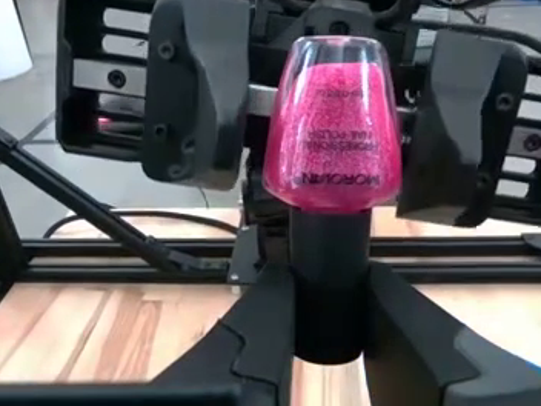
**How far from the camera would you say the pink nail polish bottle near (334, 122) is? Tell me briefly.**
87 millimeters or so.

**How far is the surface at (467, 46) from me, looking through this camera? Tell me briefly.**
Looks like 138 millimeters.

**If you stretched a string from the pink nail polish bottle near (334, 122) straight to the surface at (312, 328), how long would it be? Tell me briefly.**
That's roughly 39 millimeters.

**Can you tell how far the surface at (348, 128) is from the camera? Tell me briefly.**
Looks like 87 millimeters.

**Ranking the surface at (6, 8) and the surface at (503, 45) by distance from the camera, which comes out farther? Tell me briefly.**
The surface at (6, 8) is the farther one.

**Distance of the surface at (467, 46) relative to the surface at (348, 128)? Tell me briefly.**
Best guess: 73 millimeters.

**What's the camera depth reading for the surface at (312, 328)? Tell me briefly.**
It's roughly 94 millimeters from the lens.

